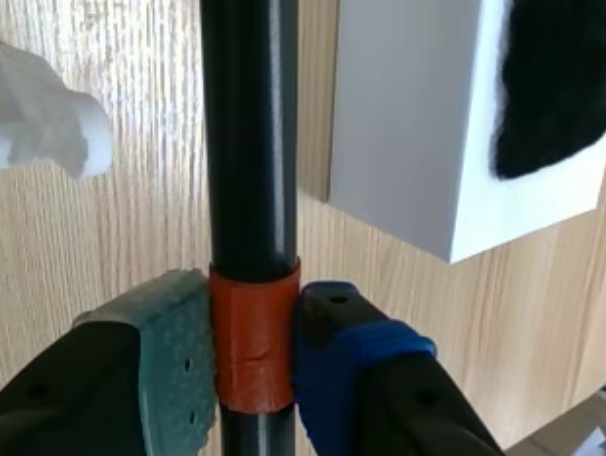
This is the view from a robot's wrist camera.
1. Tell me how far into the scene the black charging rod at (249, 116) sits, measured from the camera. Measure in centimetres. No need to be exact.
11 centimetres
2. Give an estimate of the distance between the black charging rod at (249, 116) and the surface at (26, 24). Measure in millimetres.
179 millimetres
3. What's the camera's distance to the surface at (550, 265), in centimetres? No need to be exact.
52 centimetres
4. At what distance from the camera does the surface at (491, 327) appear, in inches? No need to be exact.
20 inches
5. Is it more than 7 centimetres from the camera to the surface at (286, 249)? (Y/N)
Y
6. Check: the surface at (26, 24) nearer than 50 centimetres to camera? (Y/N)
Y
